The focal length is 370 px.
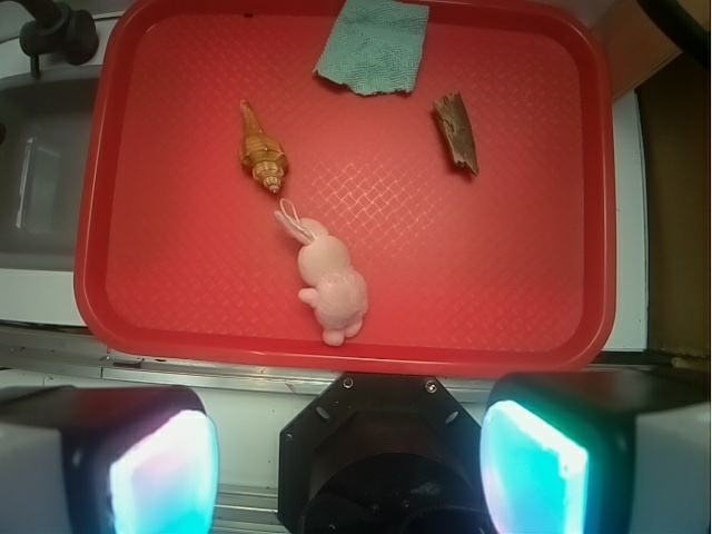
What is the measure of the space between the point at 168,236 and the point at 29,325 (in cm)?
14.1

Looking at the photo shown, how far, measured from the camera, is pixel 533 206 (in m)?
0.279

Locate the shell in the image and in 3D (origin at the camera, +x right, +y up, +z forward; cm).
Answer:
[259,151], at (-5.5, 8.5, 25.7)

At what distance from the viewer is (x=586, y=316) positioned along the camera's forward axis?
10.62 inches

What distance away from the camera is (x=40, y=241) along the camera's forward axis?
11.29 inches

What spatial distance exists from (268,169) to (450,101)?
0.146 metres

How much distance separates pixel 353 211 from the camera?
28.0cm

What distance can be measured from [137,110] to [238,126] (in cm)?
8.7

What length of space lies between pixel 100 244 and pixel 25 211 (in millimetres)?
86

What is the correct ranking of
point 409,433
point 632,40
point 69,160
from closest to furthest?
point 409,433 → point 632,40 → point 69,160

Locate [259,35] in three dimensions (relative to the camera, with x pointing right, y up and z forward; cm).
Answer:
(-6.5, 19.5, 29.2)

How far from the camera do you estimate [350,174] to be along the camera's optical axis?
28.2cm

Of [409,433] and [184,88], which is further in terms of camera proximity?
[184,88]

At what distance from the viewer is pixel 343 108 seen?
11.28 inches

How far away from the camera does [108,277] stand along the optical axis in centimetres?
28.0

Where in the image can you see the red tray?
(167, 289)

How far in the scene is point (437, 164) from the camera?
282 mm

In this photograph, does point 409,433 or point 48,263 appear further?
point 48,263

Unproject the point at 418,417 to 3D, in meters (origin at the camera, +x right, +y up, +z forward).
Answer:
(0.055, -0.098, 0.246)
